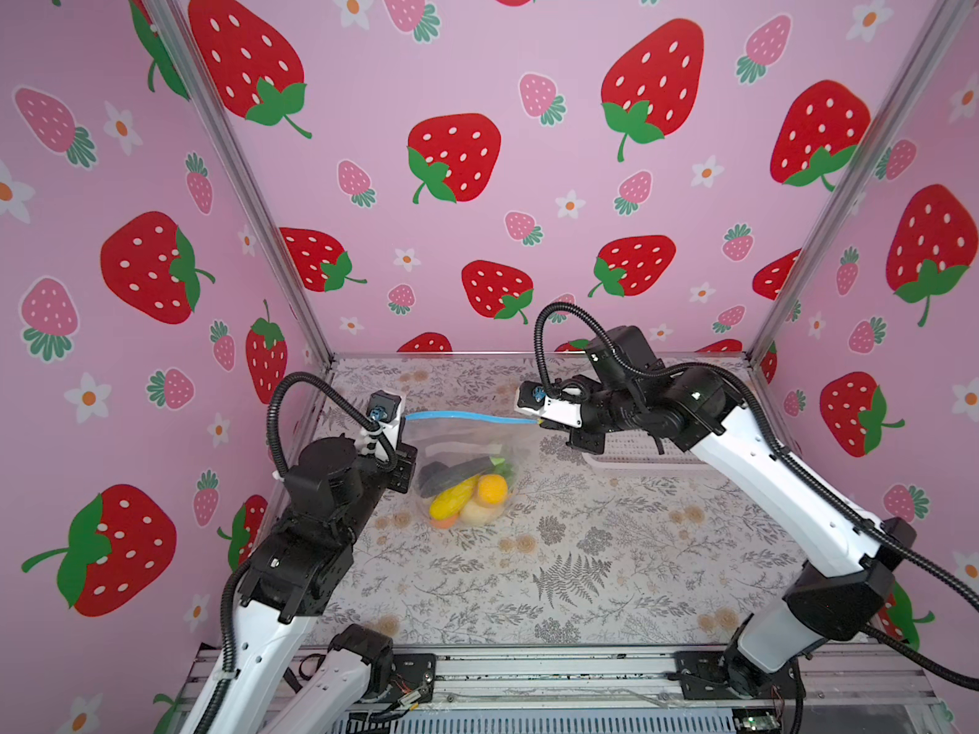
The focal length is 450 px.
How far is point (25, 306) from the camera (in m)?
0.510
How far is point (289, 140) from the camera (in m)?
0.850
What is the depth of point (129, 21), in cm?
65.2
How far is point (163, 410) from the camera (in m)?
0.712
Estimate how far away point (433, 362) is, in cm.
123.4
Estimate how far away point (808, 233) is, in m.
1.003
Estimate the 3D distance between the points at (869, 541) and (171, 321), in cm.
96.7
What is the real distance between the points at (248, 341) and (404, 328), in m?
0.382
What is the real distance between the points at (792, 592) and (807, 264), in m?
0.838
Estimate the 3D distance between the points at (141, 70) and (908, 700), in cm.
155.5
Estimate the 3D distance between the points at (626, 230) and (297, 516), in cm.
86.7
